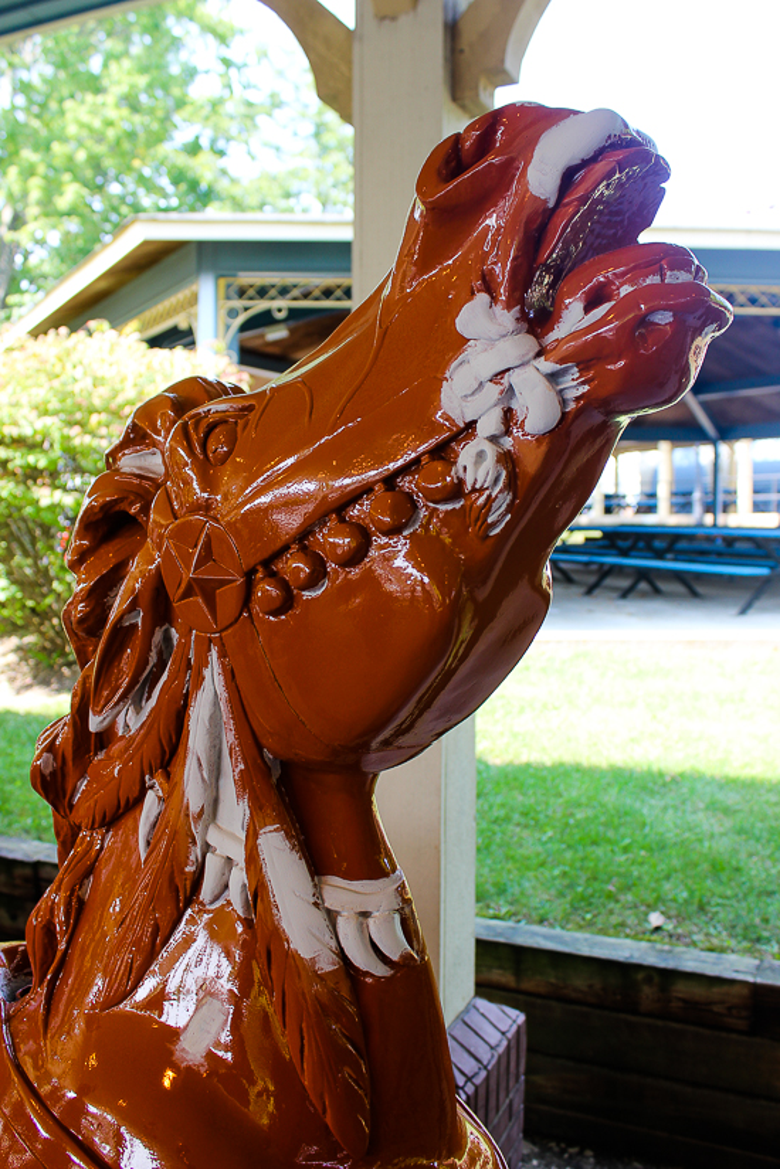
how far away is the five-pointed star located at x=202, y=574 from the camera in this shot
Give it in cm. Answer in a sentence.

Relative to the camera, the five-pointed star located at x=202, y=574 sits at a depth of 77.3 centimetres.

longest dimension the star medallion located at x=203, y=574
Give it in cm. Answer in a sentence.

At its longest, the star medallion located at x=203, y=574 measures roughly 8.2 centimetres.

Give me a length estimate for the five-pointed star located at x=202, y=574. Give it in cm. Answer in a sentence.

From one end to the other, the five-pointed star located at x=202, y=574 is roughly 6.9 centimetres.

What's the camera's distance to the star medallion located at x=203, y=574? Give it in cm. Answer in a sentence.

The z-distance from the camera to the star medallion located at x=203, y=574 is 77.2 centimetres.

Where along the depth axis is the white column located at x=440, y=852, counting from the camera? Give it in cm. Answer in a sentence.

The white column located at x=440, y=852 is at a depth of 178.6 centimetres.

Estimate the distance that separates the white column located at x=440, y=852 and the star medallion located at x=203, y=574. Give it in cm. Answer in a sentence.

Between the white column located at x=440, y=852 and the star medallion located at x=203, y=574, the distance is 112.0 centimetres.

